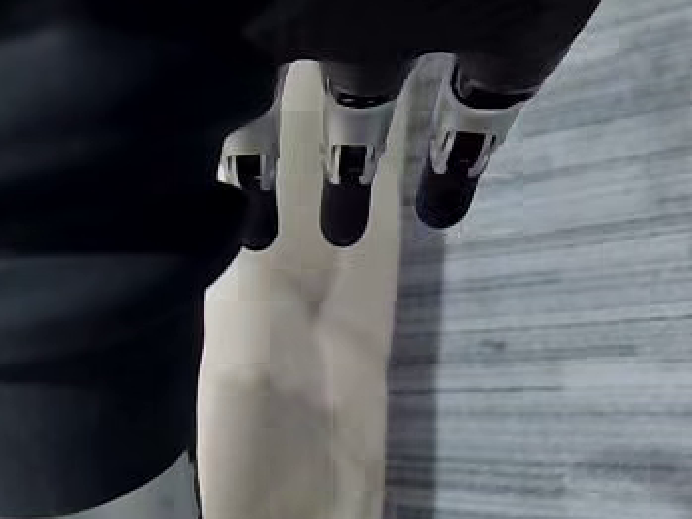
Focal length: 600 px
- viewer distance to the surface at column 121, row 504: 5.4 cm.
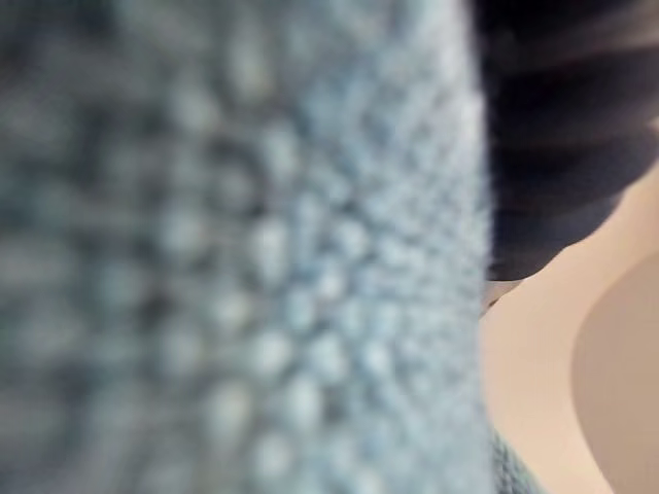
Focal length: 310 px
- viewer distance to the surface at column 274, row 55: 6.9 cm.
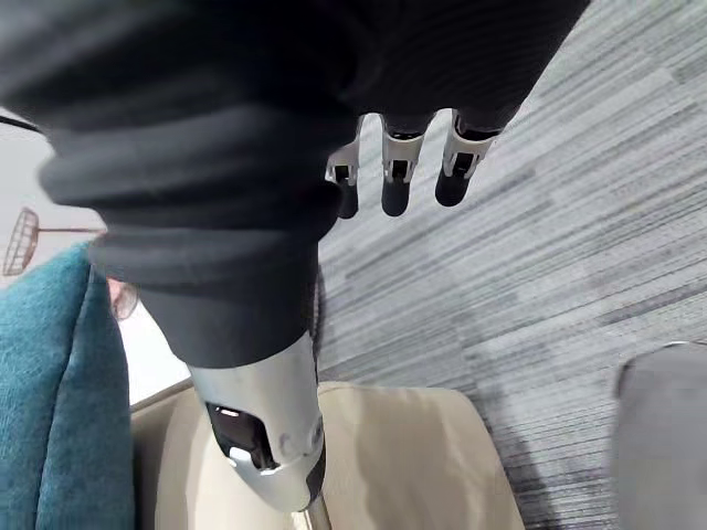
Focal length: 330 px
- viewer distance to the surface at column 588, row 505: 44.2 cm.
